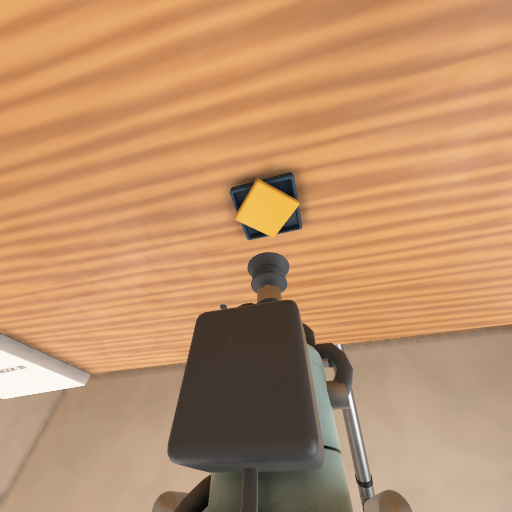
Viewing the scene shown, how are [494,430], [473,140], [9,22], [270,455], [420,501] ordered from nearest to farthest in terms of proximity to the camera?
[270,455] < [9,22] < [473,140] < [420,501] < [494,430]

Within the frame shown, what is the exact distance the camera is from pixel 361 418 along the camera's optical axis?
60.87 inches

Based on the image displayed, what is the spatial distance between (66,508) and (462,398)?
2.840 m

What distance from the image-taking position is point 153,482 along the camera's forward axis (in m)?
1.595

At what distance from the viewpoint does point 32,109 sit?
15.1 cm

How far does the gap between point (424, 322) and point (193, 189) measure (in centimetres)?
35.0

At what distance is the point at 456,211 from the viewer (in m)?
0.200

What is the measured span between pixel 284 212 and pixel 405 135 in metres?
0.099

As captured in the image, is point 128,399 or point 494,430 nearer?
point 494,430

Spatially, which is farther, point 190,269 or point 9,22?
point 190,269

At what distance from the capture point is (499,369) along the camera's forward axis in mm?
1540

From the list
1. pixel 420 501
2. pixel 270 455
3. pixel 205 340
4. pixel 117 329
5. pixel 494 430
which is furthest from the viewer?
pixel 494 430

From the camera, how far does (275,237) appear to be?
0.221 meters

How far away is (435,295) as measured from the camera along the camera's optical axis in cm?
27.9

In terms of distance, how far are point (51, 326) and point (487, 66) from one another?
52.6cm

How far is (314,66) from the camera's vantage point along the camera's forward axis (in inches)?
5.32

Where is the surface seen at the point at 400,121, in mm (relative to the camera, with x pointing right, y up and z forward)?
(98, 91, 154)

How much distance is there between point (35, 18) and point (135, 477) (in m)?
2.424

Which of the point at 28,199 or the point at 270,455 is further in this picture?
the point at 28,199

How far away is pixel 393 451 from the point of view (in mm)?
1392

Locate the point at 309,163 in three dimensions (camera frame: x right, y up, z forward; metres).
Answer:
(0.041, 0.071, 0.173)

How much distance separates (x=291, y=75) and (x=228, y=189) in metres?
0.086

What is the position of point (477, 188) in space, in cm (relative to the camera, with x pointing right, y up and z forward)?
(18.1, 5.5, 18.6)
